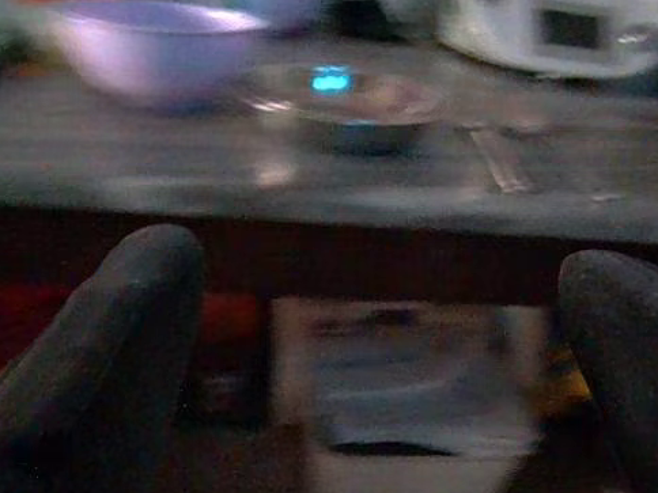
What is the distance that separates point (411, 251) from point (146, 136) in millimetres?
184

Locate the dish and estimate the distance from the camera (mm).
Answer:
(343, 99), 455 mm

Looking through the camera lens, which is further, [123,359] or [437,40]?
[437,40]

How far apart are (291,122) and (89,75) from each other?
0.187 meters

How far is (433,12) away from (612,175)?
567mm

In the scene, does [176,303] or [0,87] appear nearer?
[176,303]

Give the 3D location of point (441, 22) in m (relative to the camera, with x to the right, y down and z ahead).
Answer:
(0.175, -0.349, 0.848)

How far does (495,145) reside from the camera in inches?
16.83

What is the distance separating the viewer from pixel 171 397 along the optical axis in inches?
3.47

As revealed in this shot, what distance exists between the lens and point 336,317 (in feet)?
3.091

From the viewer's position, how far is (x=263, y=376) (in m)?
1.036

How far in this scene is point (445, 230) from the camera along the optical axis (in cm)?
34.4

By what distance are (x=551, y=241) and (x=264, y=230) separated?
0.181 metres

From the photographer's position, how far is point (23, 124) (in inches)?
13.73

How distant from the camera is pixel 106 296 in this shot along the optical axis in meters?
0.073

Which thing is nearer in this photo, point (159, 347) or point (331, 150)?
point (159, 347)

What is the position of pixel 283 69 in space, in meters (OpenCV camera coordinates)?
(-0.036, -0.142, 0.443)

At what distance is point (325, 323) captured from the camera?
37.02 inches
